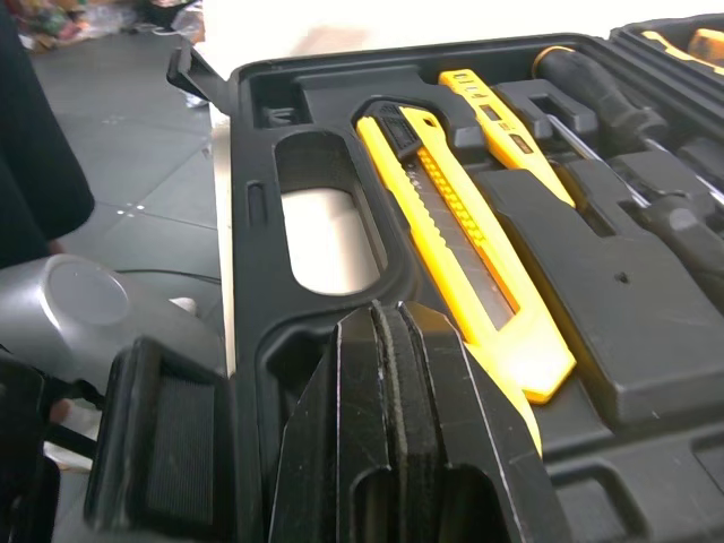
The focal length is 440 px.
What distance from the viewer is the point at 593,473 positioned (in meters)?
0.092

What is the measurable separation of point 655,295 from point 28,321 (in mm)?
338

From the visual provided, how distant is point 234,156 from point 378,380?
0.110m

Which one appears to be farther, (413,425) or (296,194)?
(296,194)

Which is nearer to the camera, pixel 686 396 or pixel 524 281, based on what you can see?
pixel 686 396

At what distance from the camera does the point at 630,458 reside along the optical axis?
93 mm

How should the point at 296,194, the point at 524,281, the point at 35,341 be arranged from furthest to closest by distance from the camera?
1. the point at 35,341
2. the point at 296,194
3. the point at 524,281

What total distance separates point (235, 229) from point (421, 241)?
5.4 cm

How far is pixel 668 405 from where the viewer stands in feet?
0.316

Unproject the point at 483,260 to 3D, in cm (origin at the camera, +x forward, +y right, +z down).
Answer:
(13.2, 3.6, -0.3)

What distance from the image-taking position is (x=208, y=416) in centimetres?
8.3

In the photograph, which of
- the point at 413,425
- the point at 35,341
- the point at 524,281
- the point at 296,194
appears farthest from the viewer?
the point at 35,341

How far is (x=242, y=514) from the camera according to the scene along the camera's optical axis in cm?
7.4

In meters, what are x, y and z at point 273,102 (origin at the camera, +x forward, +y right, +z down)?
(0.211, -0.042, -0.080)

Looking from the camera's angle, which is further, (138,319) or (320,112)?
(138,319)

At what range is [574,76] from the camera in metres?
0.199

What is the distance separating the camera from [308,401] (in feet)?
0.228

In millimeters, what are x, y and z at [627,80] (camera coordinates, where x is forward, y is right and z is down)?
(195, 117, -84)

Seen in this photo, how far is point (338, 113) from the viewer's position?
189mm

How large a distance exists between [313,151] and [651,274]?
119 mm

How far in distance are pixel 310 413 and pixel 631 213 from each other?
12.5 cm

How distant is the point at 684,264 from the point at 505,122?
89 millimetres

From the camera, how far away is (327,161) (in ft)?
0.562
